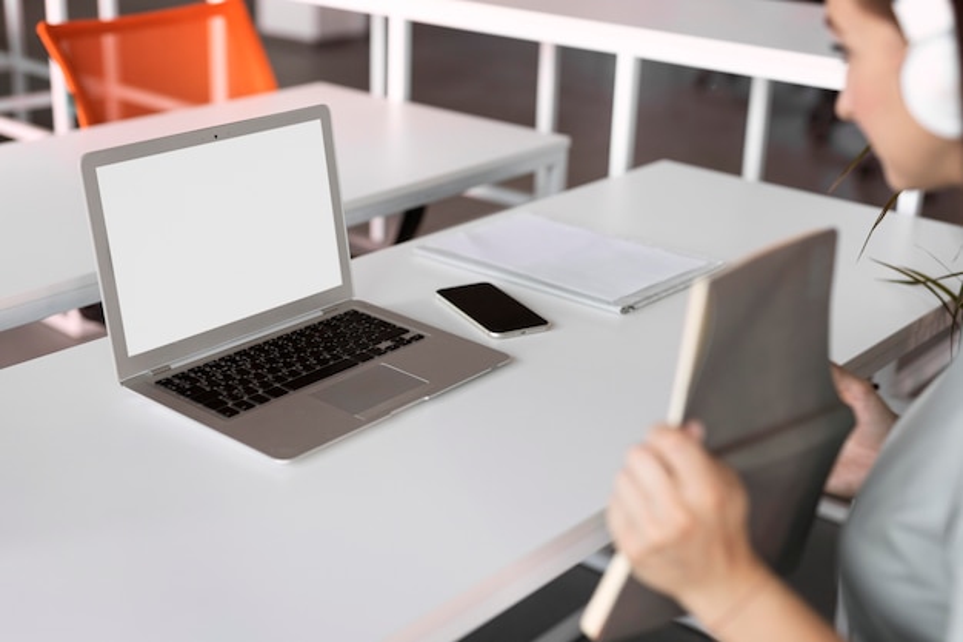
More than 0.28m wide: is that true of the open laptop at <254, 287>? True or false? true
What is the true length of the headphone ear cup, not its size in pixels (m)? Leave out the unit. 0.07
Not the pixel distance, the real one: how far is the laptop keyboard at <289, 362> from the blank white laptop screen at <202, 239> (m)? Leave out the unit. 0.14
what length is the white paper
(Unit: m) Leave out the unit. 0.32
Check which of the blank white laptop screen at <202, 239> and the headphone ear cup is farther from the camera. blank white laptop screen
